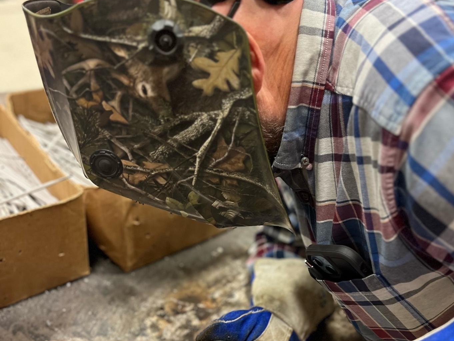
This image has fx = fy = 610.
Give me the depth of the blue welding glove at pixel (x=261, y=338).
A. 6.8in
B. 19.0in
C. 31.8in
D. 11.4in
C
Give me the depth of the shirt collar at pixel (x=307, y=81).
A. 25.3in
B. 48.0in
A
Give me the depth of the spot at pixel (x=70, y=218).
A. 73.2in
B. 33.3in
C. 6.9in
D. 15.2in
B
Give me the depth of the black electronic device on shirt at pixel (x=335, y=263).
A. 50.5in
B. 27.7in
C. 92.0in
B
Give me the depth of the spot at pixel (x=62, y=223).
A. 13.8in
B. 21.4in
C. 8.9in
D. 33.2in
D
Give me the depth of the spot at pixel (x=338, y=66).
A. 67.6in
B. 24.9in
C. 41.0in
B
